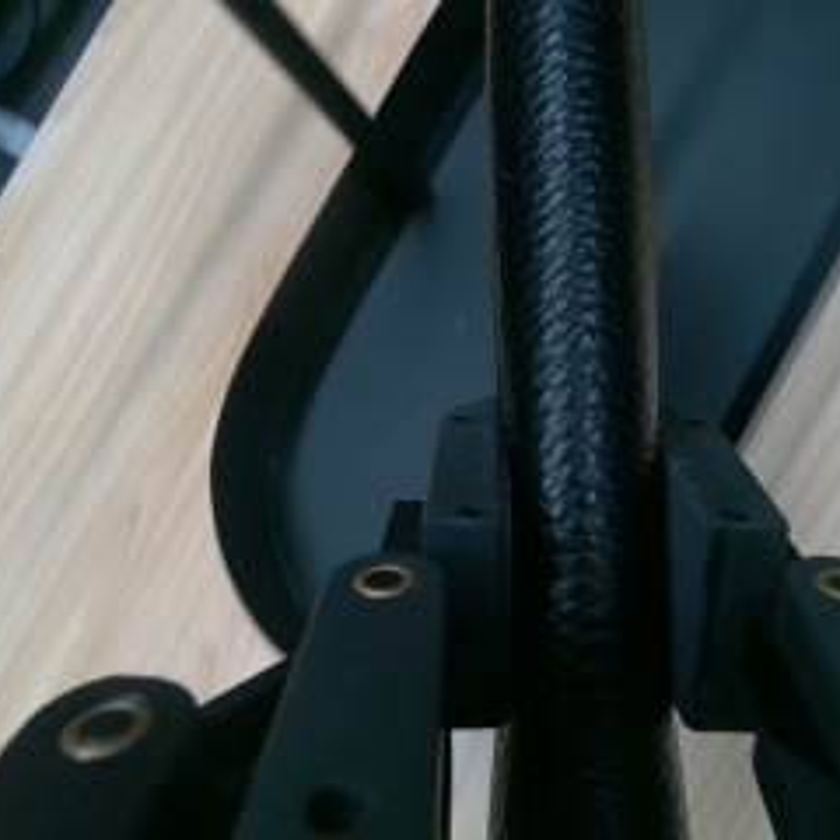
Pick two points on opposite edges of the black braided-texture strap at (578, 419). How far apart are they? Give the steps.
Actual size ≈ 1.9 cm
Edge pixels: (501, 420), (655, 419)
Size in pixels = √((655 − 501)² + (420 − 419)²) = 154 px
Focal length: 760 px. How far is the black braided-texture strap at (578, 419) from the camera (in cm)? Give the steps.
Depth = focal length × actual size ÷ size in pixels = 760 × 1.9 ÷ 154 = 9.4 cm
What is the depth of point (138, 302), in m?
0.316
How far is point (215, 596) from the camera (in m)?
0.268
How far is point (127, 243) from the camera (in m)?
0.328
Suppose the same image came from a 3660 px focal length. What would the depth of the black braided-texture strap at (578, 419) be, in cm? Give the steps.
Depth = focal length × actual size ÷ size in pixels = 3660 × 1.9 ÷ 154 = 45.2 cm
